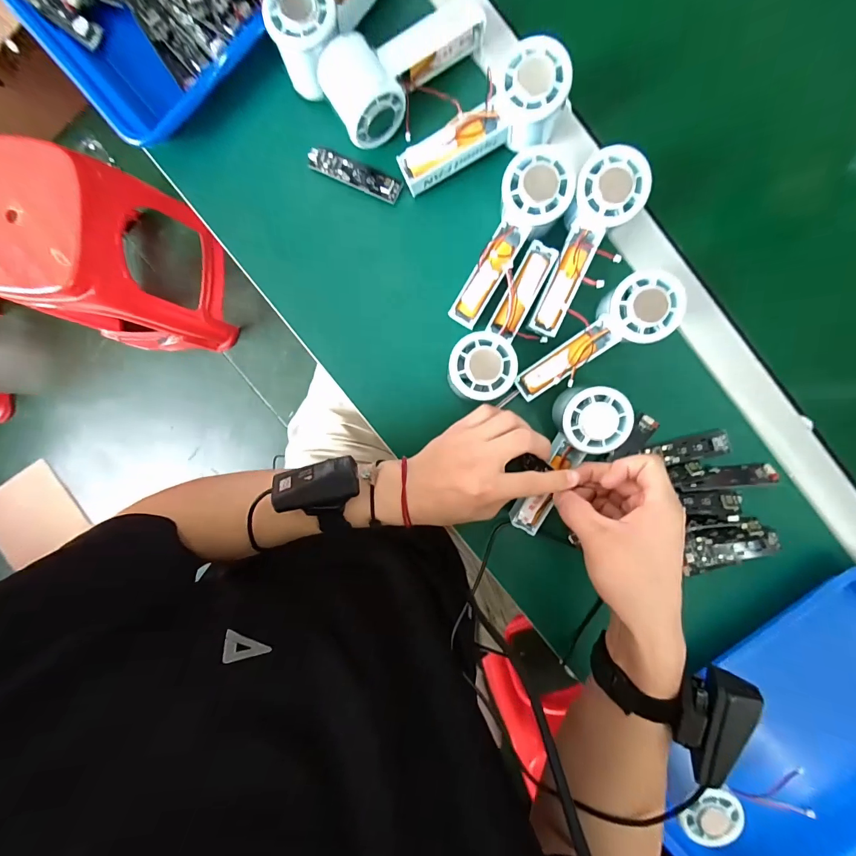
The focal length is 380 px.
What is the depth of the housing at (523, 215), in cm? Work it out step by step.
Edge pixels: (545, 145), (472, 328)
True size ~ 17.7 cm
Size in pixels = sqrt((545 - 472)**2 + (328 - 145)**2) = 197 px
Distance from the camera = focal length * true size / size in pixels = 380 * 17.7 / 197 = 34.1 cm
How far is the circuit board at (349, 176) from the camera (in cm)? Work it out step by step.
Edge pixels: (307, 154), (400, 194)
True size ~ 9.7 cm
Size in pixels = sqrt((400 - 307)**2 + (194 - 154)**2) = 101 px
Distance from the camera = focal length * true size / size in pixels = 380 * 9.7 / 101 = 36.5 cm
